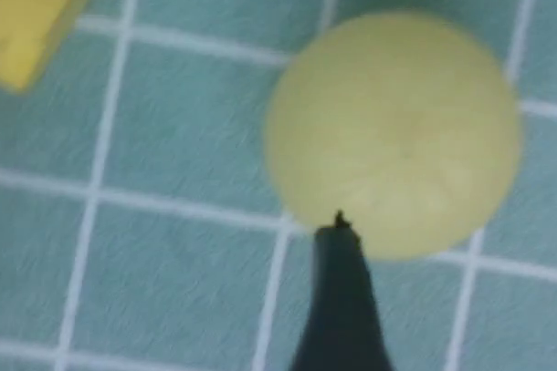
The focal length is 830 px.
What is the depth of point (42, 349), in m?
0.21
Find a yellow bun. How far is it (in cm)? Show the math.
Position in the image: (394, 118)
Edges: (282, 76), (508, 190)
Apparent size = √((508 - 282)² + (190 - 76)²) = 253 px
Actual size ≈ 5.2 cm
Distance from the camera = focal length · actual size / apparent size = 830 · 5.2 / 253 = 17.1 cm
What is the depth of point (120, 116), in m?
0.21
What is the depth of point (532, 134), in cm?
20.8
